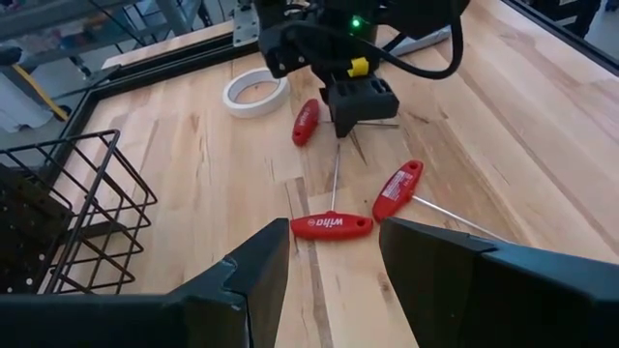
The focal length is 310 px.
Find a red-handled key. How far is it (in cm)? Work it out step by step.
Pixel: (397, 193)
Edges: (387, 181), (409, 200)
Span in the image = sqrt((409 - 387)^2 + (200 - 181)^2) = 29 px
Real span ≈ 2.7 cm
Distance from the camera = focal length * real span / span in the image = 310 * 2.7 / 29 = 28.9 cm
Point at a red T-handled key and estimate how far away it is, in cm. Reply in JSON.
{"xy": [330, 226], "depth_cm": 28.8}
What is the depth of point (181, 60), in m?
0.57
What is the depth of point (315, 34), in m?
0.28
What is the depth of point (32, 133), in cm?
239.0
